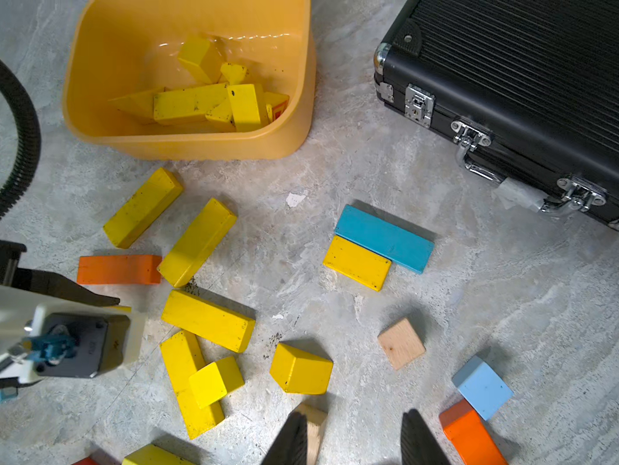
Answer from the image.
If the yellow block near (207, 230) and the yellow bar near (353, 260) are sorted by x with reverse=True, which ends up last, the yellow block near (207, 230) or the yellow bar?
The yellow block
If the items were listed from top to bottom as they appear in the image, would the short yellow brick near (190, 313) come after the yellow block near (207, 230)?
Yes
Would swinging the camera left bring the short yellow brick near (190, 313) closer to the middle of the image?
Yes
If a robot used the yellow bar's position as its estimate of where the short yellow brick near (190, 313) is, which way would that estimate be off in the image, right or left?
Right
